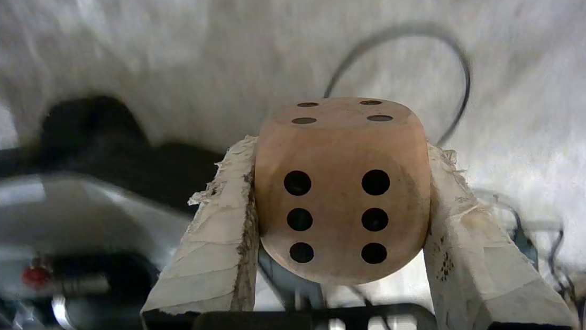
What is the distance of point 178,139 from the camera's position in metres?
0.561

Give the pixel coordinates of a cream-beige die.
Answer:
(342, 190)

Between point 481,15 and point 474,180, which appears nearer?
point 481,15

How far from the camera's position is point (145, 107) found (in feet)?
1.753

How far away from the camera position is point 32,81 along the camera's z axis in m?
0.519

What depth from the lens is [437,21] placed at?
441 mm

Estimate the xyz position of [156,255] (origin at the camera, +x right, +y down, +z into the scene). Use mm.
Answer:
(-140, 93, 353)

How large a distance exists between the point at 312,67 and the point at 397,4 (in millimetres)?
136

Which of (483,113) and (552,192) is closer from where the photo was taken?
(483,113)

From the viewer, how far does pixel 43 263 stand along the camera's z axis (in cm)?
36.2

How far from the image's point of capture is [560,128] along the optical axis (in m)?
0.522

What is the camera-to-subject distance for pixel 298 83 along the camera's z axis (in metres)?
0.498

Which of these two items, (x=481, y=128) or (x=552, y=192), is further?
(x=552, y=192)

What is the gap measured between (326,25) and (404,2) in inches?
4.07

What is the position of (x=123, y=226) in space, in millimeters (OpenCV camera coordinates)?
(-162, 59, 330)

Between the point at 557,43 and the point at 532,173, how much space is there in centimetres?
22.6

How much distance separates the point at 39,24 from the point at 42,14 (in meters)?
0.015

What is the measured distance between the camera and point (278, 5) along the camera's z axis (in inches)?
17.41
